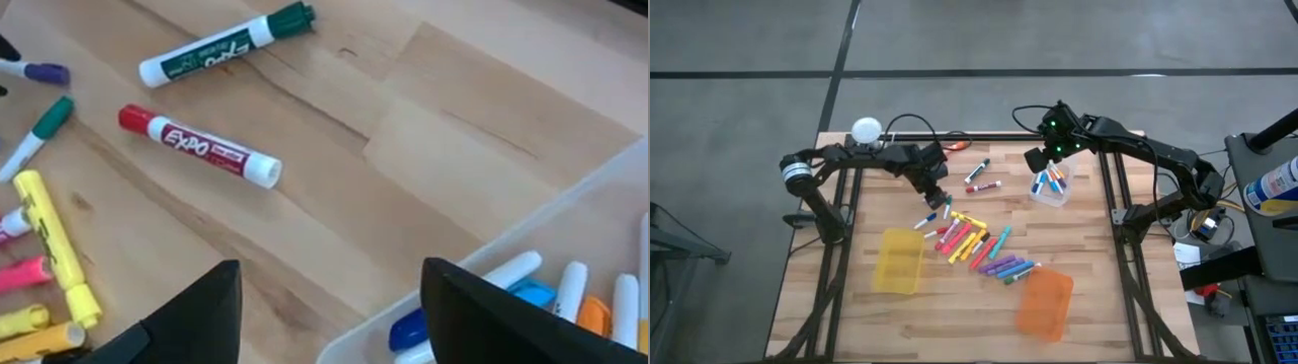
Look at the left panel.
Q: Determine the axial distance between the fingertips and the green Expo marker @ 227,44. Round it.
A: 0.22 m more.
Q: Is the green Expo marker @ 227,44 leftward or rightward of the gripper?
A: I'd say left.
